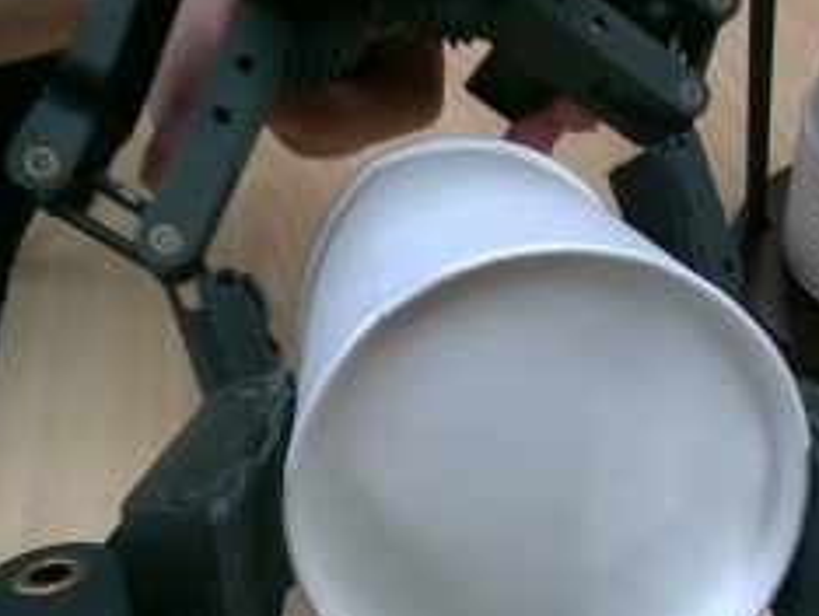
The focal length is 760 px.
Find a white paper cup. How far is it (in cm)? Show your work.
Position in the image: (551, 474)
Edge pixels: (298, 417), (807, 461)
Size in pixels = √((807 - 298)² + (461 - 417)²) = 511 px
Actual size ≈ 5.2 cm
Distance from the camera = focal length · actual size / size in pixels = 760 · 5.2 / 511 = 7.7 cm
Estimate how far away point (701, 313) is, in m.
0.073
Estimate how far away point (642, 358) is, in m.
0.075
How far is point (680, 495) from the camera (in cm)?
8.0
